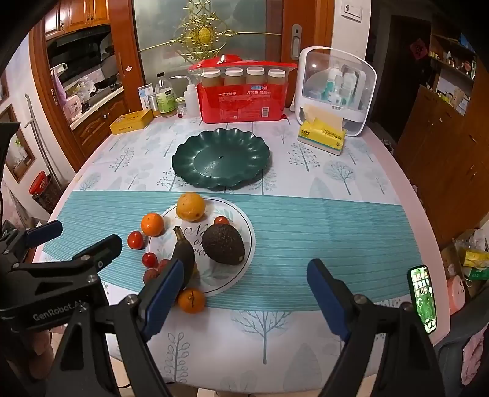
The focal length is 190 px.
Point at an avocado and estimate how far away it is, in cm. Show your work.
Position in the image: (223, 245)
Edge pixels: (202, 244), (243, 244)
Apparent size = 243 − 202 = 41 px
Actual size ≈ 6.3 cm
Depth = focal length × actual size / apparent size = 190 × 6.3 / 41 = 29.2 cm
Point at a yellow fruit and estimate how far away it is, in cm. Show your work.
Position in the image: (191, 205)
Edge pixels: (188, 221), (193, 192)
Apparent size = √((193 − 188)² + (221 − 192)²) = 29 px
Actual size ≈ 5.4 cm
Depth = focal length × actual size / apparent size = 190 × 5.4 / 29 = 35.4 cm
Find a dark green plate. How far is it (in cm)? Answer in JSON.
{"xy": [219, 157], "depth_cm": 46.1}
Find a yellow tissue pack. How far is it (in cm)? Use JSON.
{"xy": [318, 134], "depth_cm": 47.1}
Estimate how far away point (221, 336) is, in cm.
22.8
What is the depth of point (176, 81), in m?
0.57
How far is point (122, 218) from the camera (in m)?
0.36
